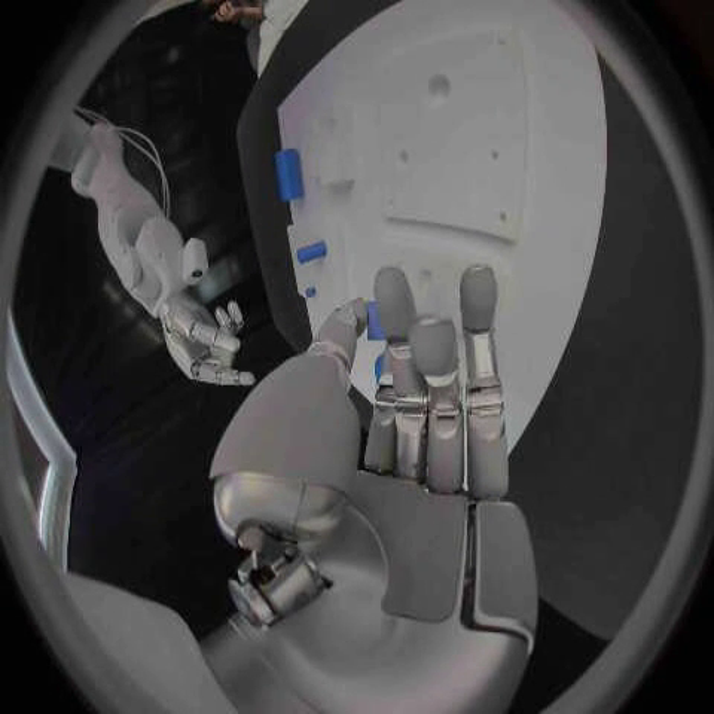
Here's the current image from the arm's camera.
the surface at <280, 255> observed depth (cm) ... 42
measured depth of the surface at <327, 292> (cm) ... 29
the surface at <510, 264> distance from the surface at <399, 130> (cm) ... 11
